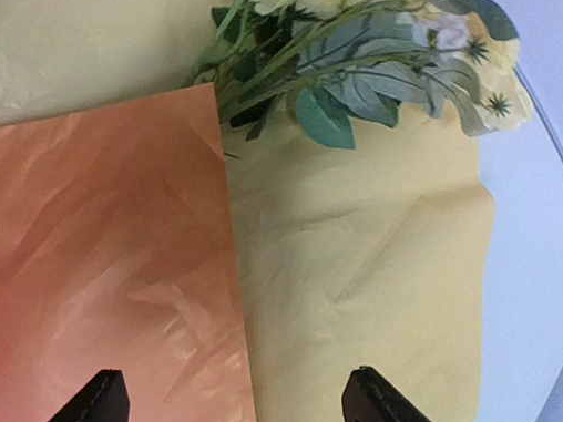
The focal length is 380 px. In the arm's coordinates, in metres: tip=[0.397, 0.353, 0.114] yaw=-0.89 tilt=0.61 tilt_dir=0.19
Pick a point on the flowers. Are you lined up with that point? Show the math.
Flowers: at (370, 26)
Spot straight below the gripper: (176, 307)
Error right in the picture ≈ 0.092 m
Error up in the picture ≈ 0.149 m
Picture right, in the arm's axes = (cos(yaw), sin(yaw)) = (cos(-0.89), sin(-0.89)) = (0.629, -0.777)
Picture up, in the arm's axes = (-sin(yaw), cos(yaw)) = (0.777, 0.629)
Move = error right × picture right + error up × picture up = 0.092 × (0.629, -0.777) + 0.149 × (0.777, 0.629) = (0.174, 0.022) m
Goal = tip + move = (0.397, 0.353) + (0.174, 0.022) = (0.571, 0.375) m
Length of the move = √(0.174² + 0.022²) = 0.175 m
Lined up (within 0.02 m)? 0.175 ≥ 0.02, so no
